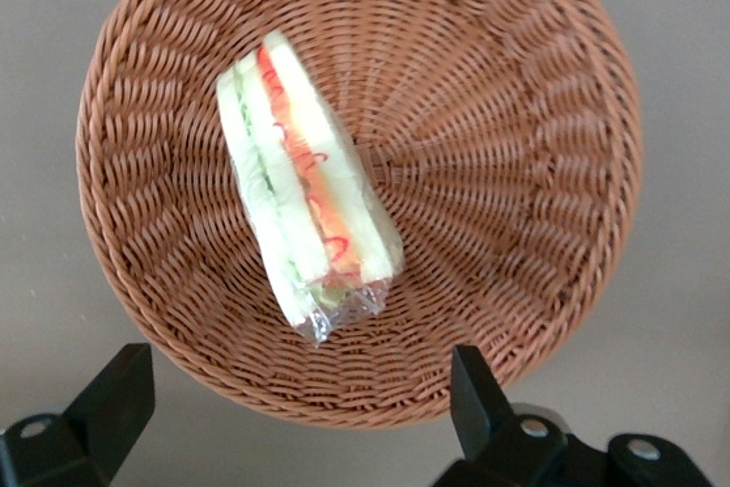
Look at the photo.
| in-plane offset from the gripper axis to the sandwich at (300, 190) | 0.2 inches to the left, 1.7 inches up |
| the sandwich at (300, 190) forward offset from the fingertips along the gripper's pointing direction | 2.5 inches |
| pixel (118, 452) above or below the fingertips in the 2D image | below |
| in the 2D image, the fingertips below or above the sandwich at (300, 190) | below |
